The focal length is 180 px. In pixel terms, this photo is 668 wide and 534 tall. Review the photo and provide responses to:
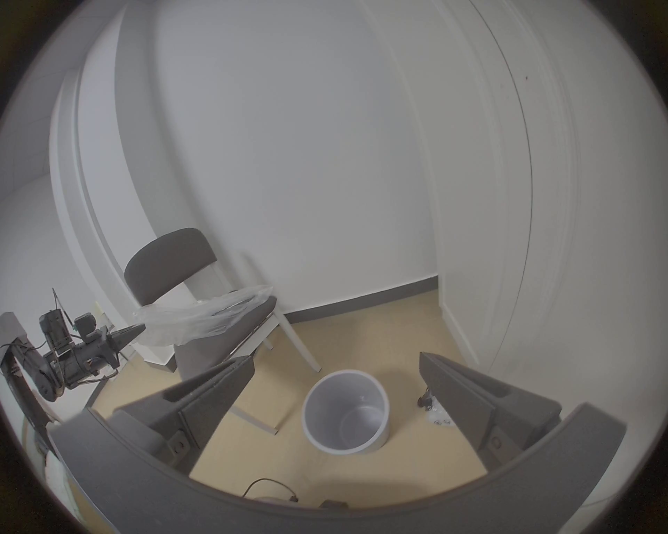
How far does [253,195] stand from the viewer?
2.474 feet

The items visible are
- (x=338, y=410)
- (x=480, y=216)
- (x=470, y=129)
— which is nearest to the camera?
(x=470, y=129)

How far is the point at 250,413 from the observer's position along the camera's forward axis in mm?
637

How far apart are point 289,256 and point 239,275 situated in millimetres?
347

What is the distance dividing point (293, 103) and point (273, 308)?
79.3 cm

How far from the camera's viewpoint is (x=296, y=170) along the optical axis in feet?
2.28

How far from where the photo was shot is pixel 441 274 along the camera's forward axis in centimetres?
61.4

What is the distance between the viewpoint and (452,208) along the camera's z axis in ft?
1.31

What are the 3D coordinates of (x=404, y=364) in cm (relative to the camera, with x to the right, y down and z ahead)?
(28.5, 39.1, 65.0)

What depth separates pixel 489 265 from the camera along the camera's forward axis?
0.992ft

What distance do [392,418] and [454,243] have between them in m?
0.59

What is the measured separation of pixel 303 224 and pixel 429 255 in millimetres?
633

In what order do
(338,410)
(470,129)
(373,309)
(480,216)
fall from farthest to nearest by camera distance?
(373,309) > (338,410) > (480,216) > (470,129)

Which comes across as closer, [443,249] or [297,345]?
[443,249]

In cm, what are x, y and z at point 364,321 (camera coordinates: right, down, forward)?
(16.2, 28.9, 94.5)

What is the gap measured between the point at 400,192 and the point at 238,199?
0.74 metres

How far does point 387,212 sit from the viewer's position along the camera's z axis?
0.76 metres

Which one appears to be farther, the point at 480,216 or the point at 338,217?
the point at 338,217

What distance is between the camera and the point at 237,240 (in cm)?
86.7

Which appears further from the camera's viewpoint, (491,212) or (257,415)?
(257,415)

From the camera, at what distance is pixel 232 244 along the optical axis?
88.0 centimetres

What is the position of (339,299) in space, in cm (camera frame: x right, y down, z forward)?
(3.0, 18.0, 100.6)

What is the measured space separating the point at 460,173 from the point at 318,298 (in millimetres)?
876
